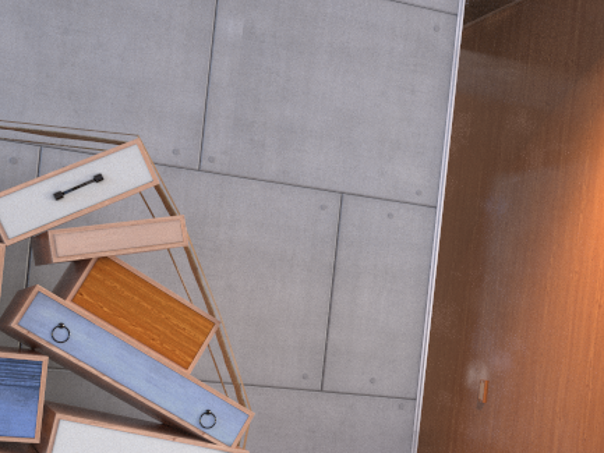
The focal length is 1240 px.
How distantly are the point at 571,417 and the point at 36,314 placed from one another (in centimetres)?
296

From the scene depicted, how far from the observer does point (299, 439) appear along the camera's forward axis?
4.27 metres

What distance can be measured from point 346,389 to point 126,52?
1.34 m

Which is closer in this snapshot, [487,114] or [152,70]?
[152,70]

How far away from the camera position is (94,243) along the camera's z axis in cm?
333

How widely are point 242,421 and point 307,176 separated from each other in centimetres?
113

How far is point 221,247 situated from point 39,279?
590 mm

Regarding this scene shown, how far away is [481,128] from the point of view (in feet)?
22.7

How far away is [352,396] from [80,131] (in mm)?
1265

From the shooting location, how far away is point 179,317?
349 centimetres

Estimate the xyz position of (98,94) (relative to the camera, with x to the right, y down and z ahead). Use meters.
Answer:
(-0.64, -0.42, 4.14)

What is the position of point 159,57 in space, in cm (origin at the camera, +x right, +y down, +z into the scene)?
(-45, -54, 420)

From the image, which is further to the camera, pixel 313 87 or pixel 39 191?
pixel 313 87

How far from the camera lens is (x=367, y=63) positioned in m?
4.41

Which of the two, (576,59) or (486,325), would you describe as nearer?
(576,59)

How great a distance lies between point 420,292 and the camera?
4.43 m

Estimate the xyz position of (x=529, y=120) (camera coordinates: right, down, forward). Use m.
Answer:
(1.17, -0.55, 6.37)

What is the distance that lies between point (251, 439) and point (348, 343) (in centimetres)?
47

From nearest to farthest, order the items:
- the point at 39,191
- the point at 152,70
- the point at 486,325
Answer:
1. the point at 39,191
2. the point at 152,70
3. the point at 486,325

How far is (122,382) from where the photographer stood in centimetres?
338

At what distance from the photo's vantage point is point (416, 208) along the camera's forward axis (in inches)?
175

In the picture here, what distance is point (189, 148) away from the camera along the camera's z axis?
4215 mm

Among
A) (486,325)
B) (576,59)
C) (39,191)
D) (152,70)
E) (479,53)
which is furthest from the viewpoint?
(479,53)
